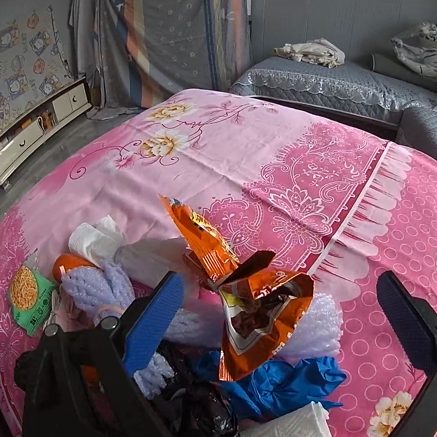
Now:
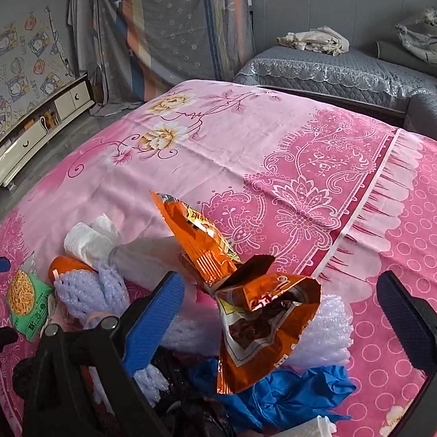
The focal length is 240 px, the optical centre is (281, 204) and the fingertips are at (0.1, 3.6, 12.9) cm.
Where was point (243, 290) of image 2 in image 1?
[248, 281]
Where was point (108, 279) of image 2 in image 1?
[115, 275]
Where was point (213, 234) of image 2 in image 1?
[215, 236]
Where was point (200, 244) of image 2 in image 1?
[206, 244]
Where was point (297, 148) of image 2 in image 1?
[292, 159]
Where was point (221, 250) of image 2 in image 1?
[224, 250]
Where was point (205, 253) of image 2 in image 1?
[211, 252]
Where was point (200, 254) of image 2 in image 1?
[206, 253]
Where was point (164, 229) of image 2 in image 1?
[167, 232]
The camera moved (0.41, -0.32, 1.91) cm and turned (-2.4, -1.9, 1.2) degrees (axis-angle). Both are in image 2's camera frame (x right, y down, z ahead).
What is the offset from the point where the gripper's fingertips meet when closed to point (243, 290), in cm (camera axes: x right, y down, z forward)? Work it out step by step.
Same point in image 1: (248, 281)
Lens distortion: small
Without the rotation = (248, 281) rotated by (2.4, 1.9, -1.2) degrees = (258, 270)
Parallax in y = 270 - 290 = -20 px
Pixels from centre = 270 - 204 = 66 px
Depth = (focal length × move down - pixels from centre × move ahead) / parallax = (240 × (-0.32) - 66 × 1.91) / (-20) = (-76.8 - 126.06) / (-20) = -202.86 / (-20) = 10.1 cm
Right of the camera ≈ -1.7 cm
Down from the camera ≈ 3.9 cm
Offset = (right, down, depth) - fingertips = (-1.7, 3.9, 10.1) - (0.1, 3.6, 12.9) = (-1.8, 0.3, -2.8) cm
Between the fingers? maybe
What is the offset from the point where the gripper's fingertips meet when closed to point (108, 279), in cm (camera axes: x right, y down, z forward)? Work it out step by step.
Same point in image 1: (115, 275)
Lens distortion: too large to triangulate
Estimated depth ≈ 14.0 cm
Right of the camera ≈ -13.1 cm
Down from the camera ≈ 5.7 cm
Offset = (right, down, depth) - fingertips = (-13.1, 5.7, 14.0) - (0.1, 3.6, 12.9) = (-13.2, 2.1, 1.1) cm
Between the fingers? no
